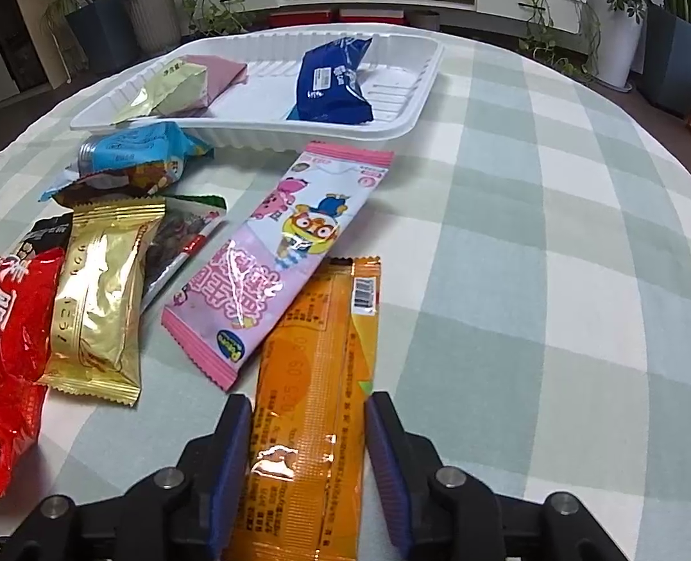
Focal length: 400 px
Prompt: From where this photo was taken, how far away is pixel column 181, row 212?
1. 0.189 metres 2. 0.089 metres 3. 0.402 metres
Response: 1.

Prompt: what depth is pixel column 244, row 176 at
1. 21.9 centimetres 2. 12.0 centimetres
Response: 1.

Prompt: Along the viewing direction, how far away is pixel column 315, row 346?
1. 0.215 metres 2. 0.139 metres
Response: 2.

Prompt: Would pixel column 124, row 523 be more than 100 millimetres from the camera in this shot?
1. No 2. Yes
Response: 1.

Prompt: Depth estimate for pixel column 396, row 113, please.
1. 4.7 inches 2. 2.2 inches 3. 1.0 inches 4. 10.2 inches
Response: 4.

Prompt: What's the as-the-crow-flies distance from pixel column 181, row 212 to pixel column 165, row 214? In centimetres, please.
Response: 0.8 centimetres

